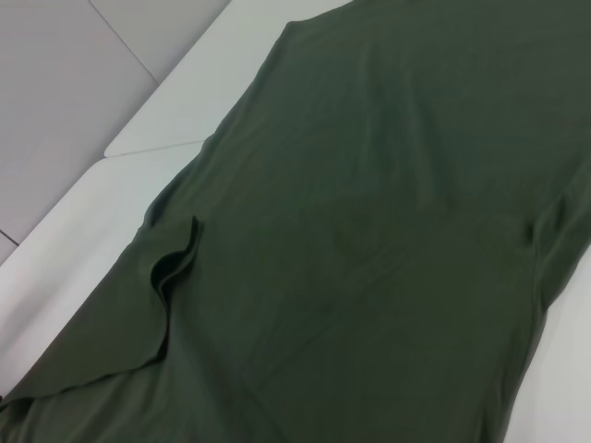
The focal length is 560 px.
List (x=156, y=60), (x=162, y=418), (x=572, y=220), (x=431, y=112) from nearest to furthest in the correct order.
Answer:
1. (x=572, y=220)
2. (x=162, y=418)
3. (x=431, y=112)
4. (x=156, y=60)

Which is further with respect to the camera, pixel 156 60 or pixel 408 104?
pixel 156 60

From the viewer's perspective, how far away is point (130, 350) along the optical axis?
488 mm

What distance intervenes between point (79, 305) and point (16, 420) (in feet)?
0.484

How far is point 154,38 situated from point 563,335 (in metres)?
0.986

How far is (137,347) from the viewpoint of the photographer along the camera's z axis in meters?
0.486

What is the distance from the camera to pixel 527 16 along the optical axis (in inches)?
20.45

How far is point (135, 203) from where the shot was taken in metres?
0.748

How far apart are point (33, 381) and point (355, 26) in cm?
55.4

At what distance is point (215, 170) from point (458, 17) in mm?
316

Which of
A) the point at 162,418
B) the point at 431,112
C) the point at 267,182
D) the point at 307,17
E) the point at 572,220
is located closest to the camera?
the point at 572,220

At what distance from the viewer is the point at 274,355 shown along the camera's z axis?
38.9 centimetres

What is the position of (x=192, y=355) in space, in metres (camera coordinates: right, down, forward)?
(-0.084, 0.104, 0.437)

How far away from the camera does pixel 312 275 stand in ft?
1.400

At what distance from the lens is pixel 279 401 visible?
1.175 feet

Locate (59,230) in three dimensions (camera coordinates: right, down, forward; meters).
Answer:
(-0.358, 0.011, 0.836)

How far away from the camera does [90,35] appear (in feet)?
3.241

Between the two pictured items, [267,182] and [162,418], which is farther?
[267,182]

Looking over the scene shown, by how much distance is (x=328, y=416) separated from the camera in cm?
33.0

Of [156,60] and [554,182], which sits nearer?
[554,182]

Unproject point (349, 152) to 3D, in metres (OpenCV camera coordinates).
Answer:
(0.045, -0.066, 0.522)

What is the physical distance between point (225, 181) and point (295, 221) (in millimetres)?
165

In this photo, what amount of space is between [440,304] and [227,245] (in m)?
0.245
